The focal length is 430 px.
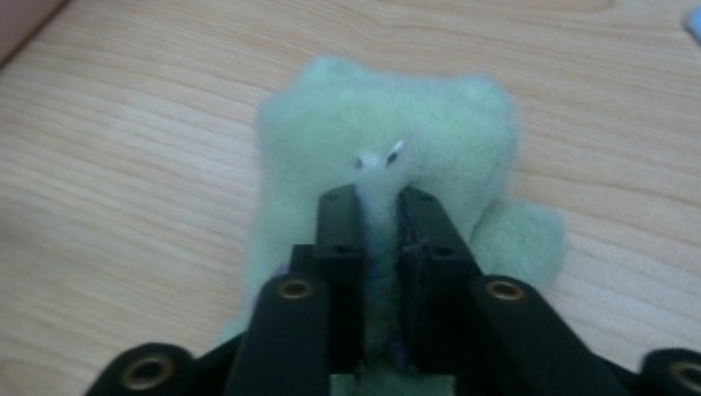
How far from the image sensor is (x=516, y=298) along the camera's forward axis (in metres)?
0.066

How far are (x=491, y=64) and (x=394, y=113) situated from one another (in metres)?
0.110

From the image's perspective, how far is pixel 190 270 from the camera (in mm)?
139

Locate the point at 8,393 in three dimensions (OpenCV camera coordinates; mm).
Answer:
(-102, 58, 122)

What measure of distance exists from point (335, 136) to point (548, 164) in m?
0.098

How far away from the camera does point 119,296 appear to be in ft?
0.445

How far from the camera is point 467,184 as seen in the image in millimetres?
87

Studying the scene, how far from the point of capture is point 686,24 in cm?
18.7

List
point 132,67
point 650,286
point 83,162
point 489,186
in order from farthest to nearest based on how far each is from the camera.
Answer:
point 132,67 > point 83,162 > point 650,286 > point 489,186

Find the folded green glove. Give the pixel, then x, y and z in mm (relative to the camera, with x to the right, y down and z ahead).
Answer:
[379,156], at (6, -8, 88)

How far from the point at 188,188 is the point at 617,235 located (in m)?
0.148

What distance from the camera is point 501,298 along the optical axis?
6.6 centimetres

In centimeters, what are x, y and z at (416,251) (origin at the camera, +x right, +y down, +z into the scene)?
(1.1, 0.9, 7.2)

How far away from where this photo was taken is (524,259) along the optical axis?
0.104 meters

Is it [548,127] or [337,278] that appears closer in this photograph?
[337,278]

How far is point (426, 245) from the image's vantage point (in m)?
0.070

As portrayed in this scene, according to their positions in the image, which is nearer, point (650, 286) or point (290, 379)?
point (290, 379)

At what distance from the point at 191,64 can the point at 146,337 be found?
0.115 meters
